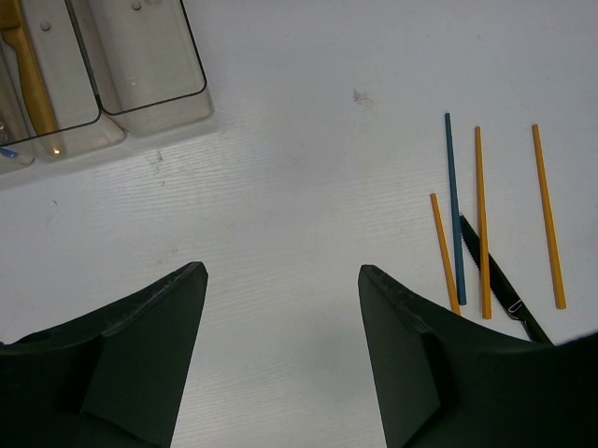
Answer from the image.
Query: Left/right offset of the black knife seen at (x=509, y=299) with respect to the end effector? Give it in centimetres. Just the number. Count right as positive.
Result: +21.5
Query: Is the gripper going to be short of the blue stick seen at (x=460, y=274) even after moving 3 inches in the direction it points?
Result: Yep
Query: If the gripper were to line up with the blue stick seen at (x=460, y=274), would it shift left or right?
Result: right
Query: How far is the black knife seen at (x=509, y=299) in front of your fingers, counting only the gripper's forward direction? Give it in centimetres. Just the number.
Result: 9.2
